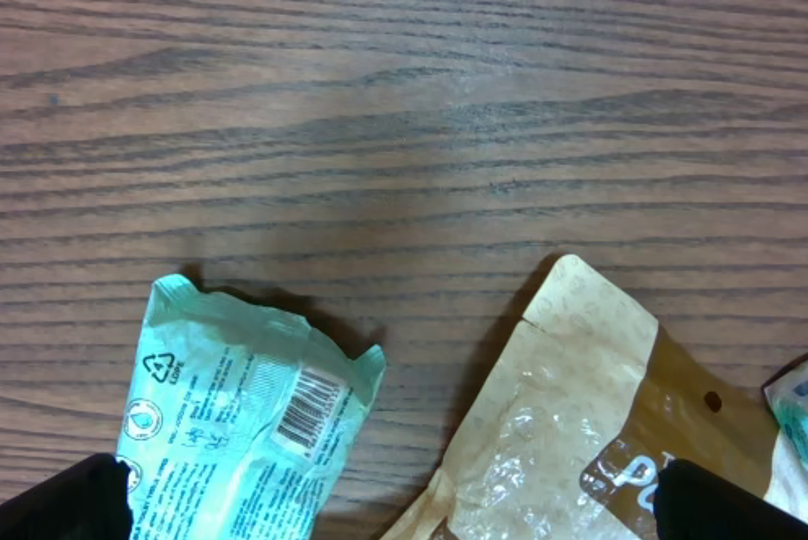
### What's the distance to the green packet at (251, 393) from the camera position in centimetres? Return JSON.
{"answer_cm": 16.6}

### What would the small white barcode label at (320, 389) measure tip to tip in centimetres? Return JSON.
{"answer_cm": 2.9}

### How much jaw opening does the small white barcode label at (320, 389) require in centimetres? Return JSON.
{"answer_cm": 1.3}

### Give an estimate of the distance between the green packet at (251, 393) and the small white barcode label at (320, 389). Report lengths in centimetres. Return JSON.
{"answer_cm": 2.1}

